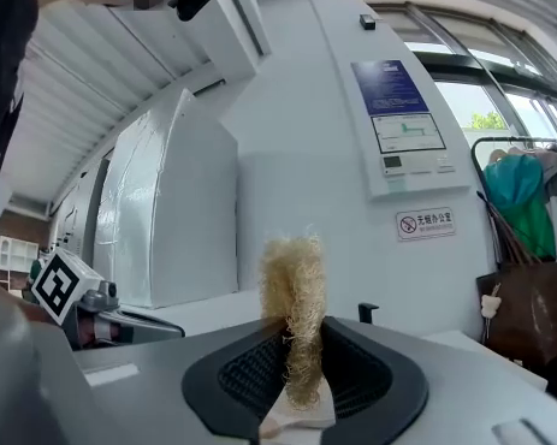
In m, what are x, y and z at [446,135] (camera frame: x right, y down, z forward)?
(0.699, -0.394, 0.537)

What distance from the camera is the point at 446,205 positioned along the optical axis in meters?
0.522

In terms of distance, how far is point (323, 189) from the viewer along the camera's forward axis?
71.8cm

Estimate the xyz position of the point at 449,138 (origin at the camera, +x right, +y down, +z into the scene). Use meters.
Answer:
(0.704, -0.375, 0.531)

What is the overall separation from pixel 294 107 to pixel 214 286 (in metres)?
0.915

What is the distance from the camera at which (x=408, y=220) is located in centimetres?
57.1

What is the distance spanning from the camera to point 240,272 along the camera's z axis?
0.757 m

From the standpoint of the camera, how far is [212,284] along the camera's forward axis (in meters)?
0.554

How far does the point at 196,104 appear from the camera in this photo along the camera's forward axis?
0.583 meters

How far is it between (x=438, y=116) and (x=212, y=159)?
990mm

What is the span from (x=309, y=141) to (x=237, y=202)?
434mm

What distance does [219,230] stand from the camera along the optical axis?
25.31 inches

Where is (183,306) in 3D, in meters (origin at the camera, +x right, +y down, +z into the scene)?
(-0.233, 0.195, 0.399)

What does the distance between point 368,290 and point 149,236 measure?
676 mm

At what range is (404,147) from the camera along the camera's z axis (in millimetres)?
596

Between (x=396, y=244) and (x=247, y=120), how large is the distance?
0.978 meters

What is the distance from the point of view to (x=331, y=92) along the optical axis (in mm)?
832

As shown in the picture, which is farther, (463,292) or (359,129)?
(359,129)

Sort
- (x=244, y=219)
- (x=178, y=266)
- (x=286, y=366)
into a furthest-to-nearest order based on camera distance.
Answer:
(x=244, y=219) > (x=178, y=266) > (x=286, y=366)

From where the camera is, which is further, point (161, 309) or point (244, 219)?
point (244, 219)

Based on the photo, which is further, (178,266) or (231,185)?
(231,185)

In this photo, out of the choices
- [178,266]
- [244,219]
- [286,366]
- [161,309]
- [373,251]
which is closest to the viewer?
[286,366]

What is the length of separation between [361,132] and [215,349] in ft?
2.767
